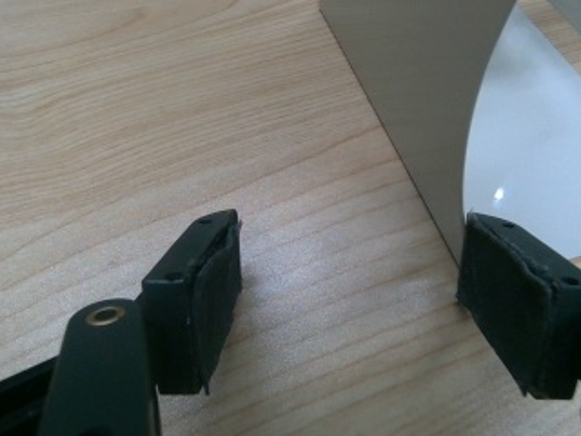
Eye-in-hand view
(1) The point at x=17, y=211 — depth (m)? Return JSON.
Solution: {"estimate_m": 0.121}
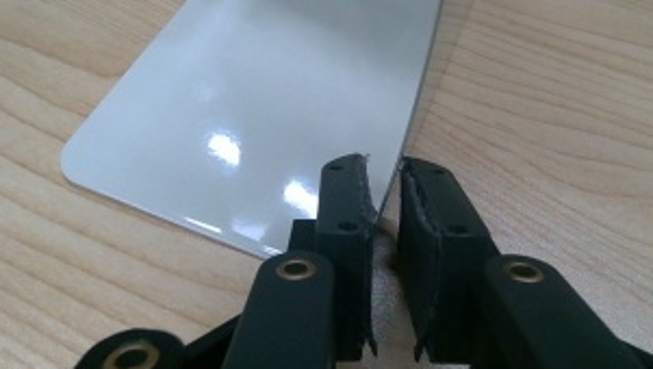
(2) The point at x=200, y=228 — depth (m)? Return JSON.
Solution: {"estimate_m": 0.116}
